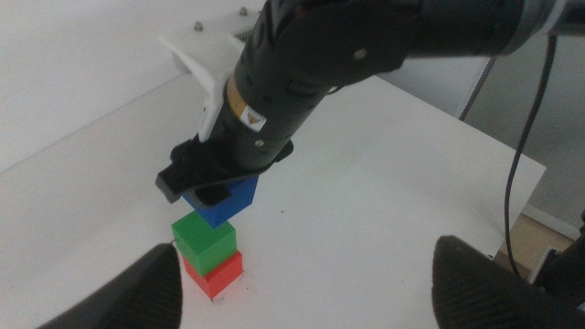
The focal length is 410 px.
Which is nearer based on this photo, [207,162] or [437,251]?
[437,251]

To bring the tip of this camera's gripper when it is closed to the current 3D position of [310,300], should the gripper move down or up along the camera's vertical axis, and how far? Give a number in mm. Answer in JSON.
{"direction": "down", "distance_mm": 136}

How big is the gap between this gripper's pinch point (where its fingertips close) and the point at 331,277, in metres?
0.43

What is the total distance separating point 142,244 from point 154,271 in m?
0.49

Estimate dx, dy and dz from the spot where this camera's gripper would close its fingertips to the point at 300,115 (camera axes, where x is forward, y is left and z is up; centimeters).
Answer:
(12.0, 0.2, 5.8)

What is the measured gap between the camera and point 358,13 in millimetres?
175

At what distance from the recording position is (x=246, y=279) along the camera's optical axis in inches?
20.57

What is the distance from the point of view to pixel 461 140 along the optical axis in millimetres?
699

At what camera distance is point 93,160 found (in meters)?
0.64

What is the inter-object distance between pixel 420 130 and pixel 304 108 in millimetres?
522

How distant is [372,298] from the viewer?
1.688 feet

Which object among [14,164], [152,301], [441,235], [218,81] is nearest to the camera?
[152,301]

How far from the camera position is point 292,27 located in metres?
0.18

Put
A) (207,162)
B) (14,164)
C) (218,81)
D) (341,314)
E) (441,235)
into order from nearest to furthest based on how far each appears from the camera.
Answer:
(218,81) → (207,162) → (341,314) → (441,235) → (14,164)

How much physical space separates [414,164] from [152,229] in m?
0.41

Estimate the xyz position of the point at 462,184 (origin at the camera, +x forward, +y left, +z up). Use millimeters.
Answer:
(639, -255, -27)

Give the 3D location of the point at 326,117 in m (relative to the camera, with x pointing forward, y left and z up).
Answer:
(0.720, -0.052, 0.086)

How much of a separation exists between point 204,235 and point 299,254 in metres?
0.16

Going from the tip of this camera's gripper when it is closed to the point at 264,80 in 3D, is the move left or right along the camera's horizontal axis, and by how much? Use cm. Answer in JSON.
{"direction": "left", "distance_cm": 2.0}

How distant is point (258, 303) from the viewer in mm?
503

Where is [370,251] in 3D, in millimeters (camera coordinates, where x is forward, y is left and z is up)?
(556, -99, -115)

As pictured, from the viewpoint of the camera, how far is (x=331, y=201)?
0.60 m

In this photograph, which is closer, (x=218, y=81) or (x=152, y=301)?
(x=152, y=301)

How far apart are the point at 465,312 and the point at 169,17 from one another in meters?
0.70

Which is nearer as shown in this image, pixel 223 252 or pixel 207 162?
pixel 207 162

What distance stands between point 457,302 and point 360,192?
51.9cm

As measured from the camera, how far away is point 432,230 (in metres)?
0.58
